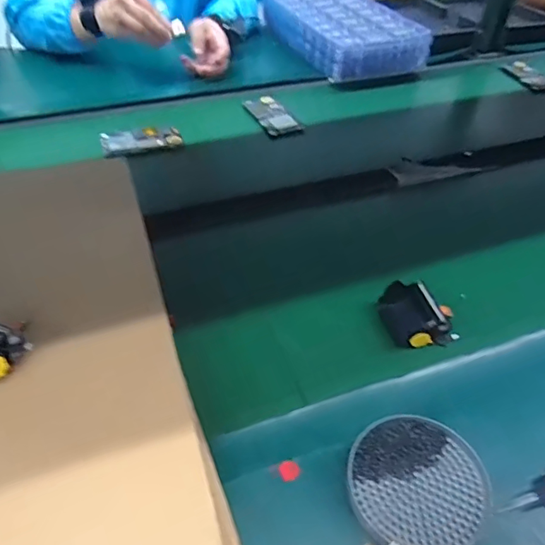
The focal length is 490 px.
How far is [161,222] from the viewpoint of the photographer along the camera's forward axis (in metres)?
0.815

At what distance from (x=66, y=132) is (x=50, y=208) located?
0.142 meters

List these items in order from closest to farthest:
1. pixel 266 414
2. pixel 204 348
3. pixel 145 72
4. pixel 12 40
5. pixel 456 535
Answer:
pixel 456 535 < pixel 266 414 < pixel 204 348 < pixel 12 40 < pixel 145 72

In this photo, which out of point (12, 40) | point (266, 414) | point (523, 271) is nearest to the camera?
point (266, 414)

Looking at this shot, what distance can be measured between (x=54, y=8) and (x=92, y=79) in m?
0.208

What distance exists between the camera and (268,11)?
118.1 cm

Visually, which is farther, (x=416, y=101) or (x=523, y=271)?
(x=416, y=101)

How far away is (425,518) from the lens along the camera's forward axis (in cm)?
38.3

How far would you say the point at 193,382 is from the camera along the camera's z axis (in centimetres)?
47.4

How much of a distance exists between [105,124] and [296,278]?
42.0cm

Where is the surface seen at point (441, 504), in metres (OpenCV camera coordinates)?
(0.139, 0.191, 0.391)

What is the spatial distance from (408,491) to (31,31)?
1.049 m

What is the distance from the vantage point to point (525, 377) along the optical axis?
0.492 meters

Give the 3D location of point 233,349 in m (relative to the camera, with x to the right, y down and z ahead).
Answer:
(-0.040, 0.081, 0.505)

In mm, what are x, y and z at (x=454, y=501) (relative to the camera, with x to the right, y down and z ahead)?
(151, 189, 393)

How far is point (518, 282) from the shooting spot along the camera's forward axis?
792mm

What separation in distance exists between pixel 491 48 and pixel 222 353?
97.6cm

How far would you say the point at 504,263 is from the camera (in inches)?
31.25

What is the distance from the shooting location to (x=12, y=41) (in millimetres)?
1035

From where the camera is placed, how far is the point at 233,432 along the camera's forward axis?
441 mm

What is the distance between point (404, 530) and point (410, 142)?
960mm

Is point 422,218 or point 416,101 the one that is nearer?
point 422,218
